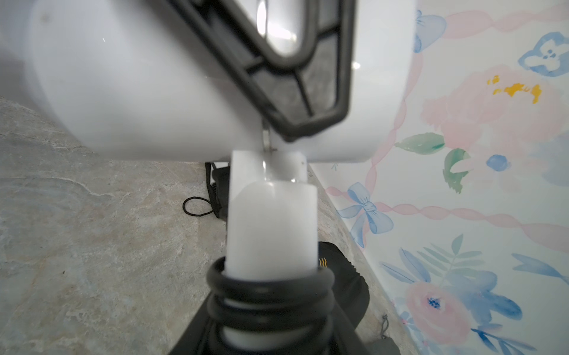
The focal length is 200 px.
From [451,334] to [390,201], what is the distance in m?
0.30

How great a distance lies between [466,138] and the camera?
1.284 feet

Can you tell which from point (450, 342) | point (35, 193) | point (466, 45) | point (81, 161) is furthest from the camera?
point (450, 342)

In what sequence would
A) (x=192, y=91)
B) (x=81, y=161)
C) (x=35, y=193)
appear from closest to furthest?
(x=192, y=91) → (x=35, y=193) → (x=81, y=161)

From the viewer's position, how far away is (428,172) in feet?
1.44

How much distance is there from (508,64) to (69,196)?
0.72m

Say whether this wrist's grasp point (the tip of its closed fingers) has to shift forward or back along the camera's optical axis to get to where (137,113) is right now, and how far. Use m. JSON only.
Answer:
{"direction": "back", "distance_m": 0.036}

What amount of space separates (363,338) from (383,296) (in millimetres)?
146

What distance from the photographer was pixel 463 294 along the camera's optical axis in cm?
43.2

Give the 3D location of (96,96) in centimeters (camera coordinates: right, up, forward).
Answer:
(-5.0, 2.2, 5.7)

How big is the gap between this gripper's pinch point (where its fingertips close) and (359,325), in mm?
489

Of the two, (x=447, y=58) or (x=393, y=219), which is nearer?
(x=447, y=58)

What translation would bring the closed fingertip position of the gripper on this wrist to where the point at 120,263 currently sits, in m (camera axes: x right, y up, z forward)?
(-0.205, -0.058, 0.174)

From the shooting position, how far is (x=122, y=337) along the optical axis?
0.781 feet

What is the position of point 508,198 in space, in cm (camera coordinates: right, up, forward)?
(43.5, -3.5, 36.7)

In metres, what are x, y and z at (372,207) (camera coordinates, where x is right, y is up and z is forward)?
(0.266, -0.074, 0.528)

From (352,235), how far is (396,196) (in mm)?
161

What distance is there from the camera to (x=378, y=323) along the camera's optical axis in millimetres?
493

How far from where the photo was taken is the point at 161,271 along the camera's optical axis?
29.2 centimetres

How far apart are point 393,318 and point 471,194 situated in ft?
1.17

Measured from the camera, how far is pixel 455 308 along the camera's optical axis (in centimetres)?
44.3

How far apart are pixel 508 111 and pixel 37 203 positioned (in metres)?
0.73

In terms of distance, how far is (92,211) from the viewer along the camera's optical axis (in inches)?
10.97

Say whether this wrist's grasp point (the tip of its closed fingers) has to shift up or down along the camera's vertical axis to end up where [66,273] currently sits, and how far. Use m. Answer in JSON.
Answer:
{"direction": "down", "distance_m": 0.056}

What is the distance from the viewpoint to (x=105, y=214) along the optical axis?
286mm

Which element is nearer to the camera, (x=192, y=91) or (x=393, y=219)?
(x=192, y=91)

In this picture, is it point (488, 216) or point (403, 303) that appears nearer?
point (488, 216)
